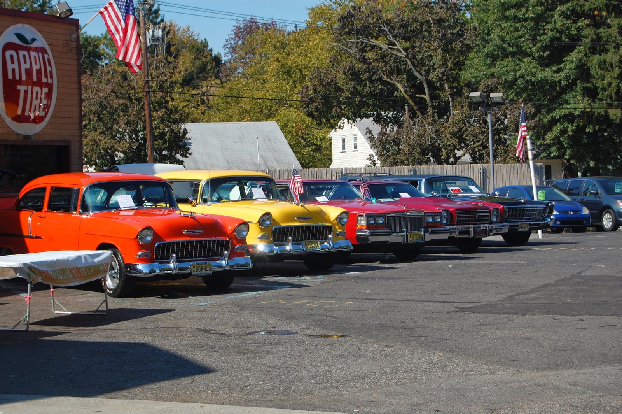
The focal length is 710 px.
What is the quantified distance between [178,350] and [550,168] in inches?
2005

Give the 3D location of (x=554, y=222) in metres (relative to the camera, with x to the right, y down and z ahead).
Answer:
(7.80, 0.50, 22.72)

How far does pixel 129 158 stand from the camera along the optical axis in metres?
36.3

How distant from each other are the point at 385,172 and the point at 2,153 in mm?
24214

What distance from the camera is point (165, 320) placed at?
8641mm

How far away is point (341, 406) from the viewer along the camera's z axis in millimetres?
5258

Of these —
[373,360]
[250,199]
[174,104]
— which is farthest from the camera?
[174,104]

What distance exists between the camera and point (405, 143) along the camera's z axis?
41156mm

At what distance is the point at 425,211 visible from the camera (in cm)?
1563

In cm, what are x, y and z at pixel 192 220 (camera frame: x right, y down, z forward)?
(-176, 20, 1055)

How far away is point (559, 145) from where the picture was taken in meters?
41.2

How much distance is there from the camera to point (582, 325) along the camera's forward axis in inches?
311

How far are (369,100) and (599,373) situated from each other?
128ft

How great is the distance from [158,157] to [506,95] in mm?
19916

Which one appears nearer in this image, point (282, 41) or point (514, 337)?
point (514, 337)

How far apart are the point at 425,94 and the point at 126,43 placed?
86.9 ft

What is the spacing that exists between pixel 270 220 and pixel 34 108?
7372 millimetres

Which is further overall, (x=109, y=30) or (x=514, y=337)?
(x=109, y=30)

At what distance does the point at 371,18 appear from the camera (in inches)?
1673

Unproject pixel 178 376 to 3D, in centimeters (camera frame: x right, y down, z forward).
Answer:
(-114, 145, 612)

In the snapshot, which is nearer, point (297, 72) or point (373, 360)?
point (373, 360)

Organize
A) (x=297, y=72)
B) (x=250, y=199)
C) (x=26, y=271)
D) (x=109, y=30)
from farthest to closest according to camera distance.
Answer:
(x=297, y=72)
(x=109, y=30)
(x=250, y=199)
(x=26, y=271)

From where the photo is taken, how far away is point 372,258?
54.1 feet
